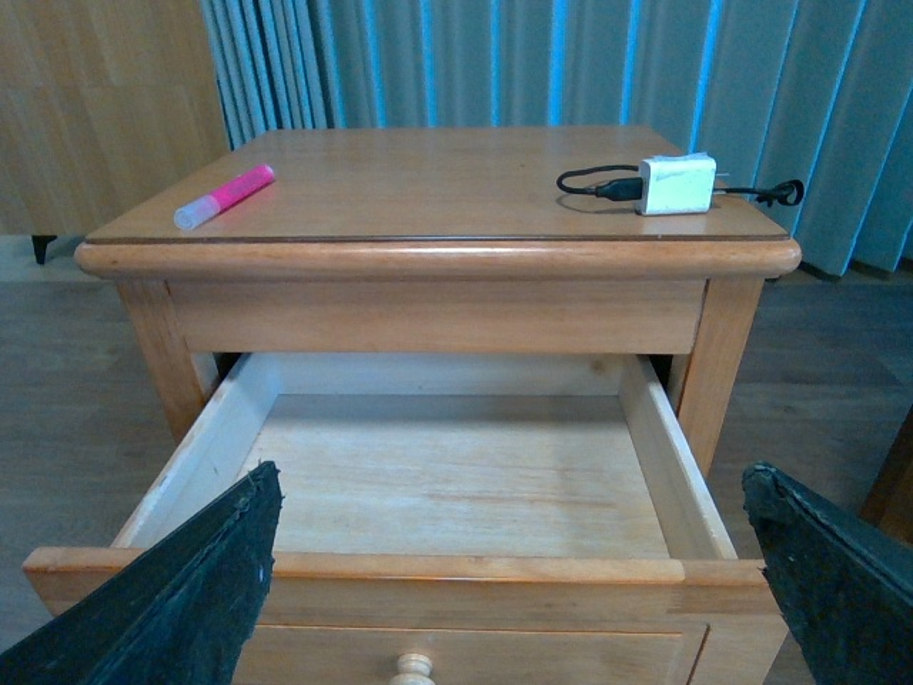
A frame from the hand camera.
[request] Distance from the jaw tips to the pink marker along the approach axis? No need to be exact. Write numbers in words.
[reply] Thirty-five centimetres
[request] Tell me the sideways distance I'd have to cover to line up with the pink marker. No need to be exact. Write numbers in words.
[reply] Left: eighteen centimetres
